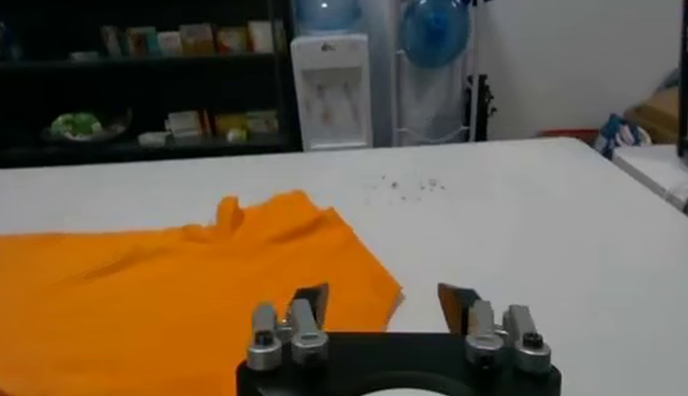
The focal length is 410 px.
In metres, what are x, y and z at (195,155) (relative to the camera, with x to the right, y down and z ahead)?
(-0.741, -0.210, 2.089)

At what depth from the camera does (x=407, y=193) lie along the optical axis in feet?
1.871

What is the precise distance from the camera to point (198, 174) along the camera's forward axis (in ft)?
2.251

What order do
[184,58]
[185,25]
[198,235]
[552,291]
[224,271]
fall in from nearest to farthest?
1. [552,291]
2. [224,271]
3. [198,235]
4. [184,58]
5. [185,25]

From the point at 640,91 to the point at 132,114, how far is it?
2467mm

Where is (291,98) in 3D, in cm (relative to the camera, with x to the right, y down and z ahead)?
(-24.4, -46.7, 195.4)

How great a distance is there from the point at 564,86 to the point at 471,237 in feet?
5.893

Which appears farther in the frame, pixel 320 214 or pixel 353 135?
pixel 353 135

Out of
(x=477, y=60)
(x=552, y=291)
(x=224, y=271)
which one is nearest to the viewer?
(x=552, y=291)

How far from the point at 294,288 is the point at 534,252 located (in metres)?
0.253

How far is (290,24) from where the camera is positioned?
1.831m

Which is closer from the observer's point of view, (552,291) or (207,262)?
(552,291)

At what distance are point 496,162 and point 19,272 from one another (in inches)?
25.09

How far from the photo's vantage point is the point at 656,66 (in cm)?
182.9

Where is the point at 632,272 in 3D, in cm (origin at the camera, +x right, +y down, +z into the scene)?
(28.0, 7.2, 38.1)

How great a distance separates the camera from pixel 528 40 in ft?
5.975

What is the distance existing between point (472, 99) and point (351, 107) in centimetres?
49.6

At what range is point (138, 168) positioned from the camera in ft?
2.396

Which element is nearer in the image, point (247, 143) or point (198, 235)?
point (198, 235)

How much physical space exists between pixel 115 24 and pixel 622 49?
91.84 inches

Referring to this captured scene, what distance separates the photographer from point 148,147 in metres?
1.877

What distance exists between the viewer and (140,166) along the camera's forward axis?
2.414ft

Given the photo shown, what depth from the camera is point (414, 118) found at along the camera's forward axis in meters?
2.013
